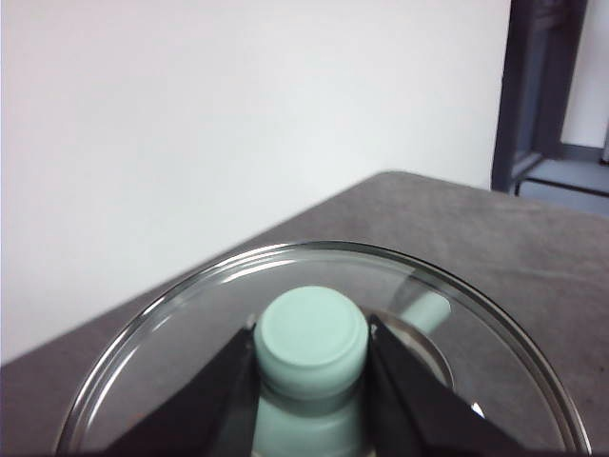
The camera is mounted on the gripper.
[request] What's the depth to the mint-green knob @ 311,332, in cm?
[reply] Somewhere near 10.9 cm.
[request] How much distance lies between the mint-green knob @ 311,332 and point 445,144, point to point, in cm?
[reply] Approximately 116.1 cm.
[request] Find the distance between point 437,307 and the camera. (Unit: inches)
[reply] About 7.2 in from the camera.
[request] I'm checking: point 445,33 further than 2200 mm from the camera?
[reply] no
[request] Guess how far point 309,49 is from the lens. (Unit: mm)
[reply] Somewhere near 739 mm.
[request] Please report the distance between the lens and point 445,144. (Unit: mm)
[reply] Estimated at 1181 mm.
